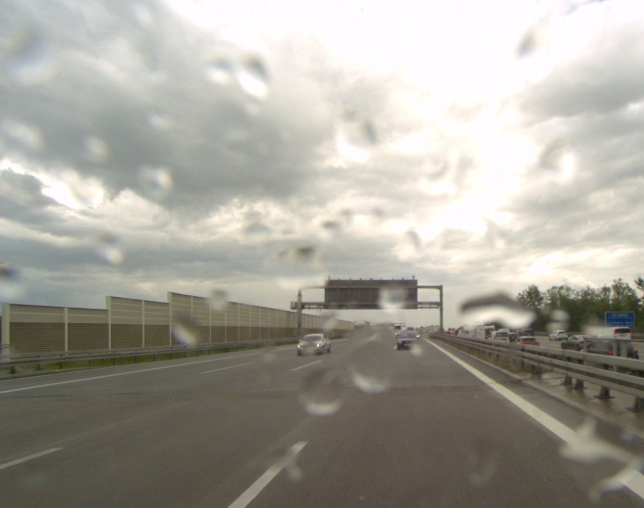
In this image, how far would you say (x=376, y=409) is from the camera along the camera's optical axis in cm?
864

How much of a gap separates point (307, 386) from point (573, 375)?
7.72m

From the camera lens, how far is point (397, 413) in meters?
8.05

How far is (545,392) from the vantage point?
8805 mm

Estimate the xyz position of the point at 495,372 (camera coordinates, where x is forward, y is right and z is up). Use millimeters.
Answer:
(13806, 6029, -4014)

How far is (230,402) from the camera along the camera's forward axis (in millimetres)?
10870

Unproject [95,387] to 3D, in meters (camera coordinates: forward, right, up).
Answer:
(16.41, -7.61, -4.71)

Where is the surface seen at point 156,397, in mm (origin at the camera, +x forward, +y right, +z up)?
(12752, -4439, -4022)

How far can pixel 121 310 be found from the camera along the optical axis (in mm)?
36710

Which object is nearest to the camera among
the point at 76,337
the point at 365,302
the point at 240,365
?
the point at 240,365

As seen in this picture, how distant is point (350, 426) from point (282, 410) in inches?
96.5

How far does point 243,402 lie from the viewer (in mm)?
10946

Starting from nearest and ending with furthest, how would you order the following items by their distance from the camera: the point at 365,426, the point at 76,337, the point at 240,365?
the point at 365,426 → the point at 240,365 → the point at 76,337

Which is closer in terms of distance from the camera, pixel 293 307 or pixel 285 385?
pixel 285 385

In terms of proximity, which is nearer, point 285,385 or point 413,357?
point 285,385

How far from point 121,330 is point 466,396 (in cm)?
3244

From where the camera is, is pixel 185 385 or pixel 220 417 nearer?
pixel 220 417

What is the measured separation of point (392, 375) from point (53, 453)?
10.5 metres

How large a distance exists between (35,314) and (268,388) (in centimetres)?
2154

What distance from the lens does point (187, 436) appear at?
291 inches

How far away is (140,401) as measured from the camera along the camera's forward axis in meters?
12.0

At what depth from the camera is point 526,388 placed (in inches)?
387

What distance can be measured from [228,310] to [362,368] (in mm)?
39298
